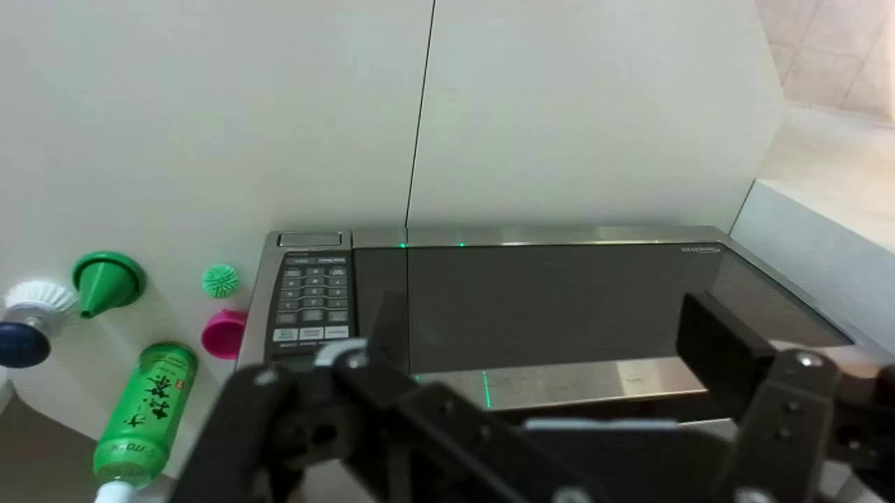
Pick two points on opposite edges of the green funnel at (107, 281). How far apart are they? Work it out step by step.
Physical span ≈ 6.4 cm
Edge pixels: (96, 251), (117, 306)
Span in pixels = √((117 - 96)² + (306 - 251)²) = 59 px
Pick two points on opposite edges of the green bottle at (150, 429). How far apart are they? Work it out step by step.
Physical span ≈ 6.9 cm
Edge pixels: (113, 411), (173, 440)
Span in pixels = √((173 - 113)² + (440 - 411)²) = 67 px
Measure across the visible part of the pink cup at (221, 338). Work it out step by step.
Physical span ≈ 5.8 cm
Edge pixels: (217, 357), (227, 310)
Span in pixels = √((227 - 217)² + (357 - 310)²) = 48 px
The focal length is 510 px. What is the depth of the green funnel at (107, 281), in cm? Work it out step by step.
Depth = focal length × physical span / span in pixels = 510 × 6.4 / 59 = 55.3 cm
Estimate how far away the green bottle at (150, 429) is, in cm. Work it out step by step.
Depth = focal length × physical span / span in pixels = 510 × 6.9 / 67 = 52.5 cm
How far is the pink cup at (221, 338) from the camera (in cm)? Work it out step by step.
Depth = focal length × physical span / span in pixels = 510 × 5.8 / 48 = 61.6 cm
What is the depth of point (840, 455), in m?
0.114
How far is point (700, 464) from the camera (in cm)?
8.6
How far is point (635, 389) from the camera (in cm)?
38.2
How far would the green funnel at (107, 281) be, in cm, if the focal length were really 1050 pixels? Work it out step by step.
Depth = focal length × physical span / span in pixels = 1050 × 6.4 / 59 = 113.9 cm
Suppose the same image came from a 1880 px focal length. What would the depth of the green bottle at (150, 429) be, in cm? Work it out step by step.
Depth = focal length × physical span / span in pixels = 1880 × 6.9 / 67 = 193.6 cm
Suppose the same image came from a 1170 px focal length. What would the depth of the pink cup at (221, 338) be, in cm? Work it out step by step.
Depth = focal length × physical span / span in pixels = 1170 × 5.8 / 48 = 141.4 cm
